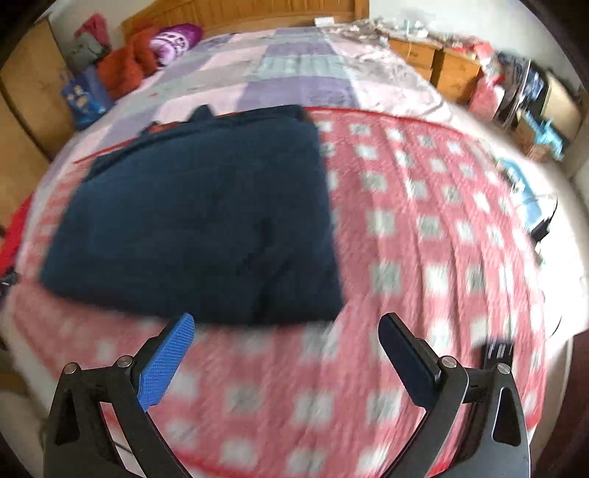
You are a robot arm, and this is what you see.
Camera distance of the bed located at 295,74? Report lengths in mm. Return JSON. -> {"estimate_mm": 574}
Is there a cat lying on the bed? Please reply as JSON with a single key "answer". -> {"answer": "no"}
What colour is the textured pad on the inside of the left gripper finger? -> blue
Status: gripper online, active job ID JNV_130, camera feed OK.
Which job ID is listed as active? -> JNV_130
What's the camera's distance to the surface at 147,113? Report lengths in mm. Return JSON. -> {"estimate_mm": 610}
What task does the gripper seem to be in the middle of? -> folding a dark garment
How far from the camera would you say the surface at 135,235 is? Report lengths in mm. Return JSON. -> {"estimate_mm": 265}
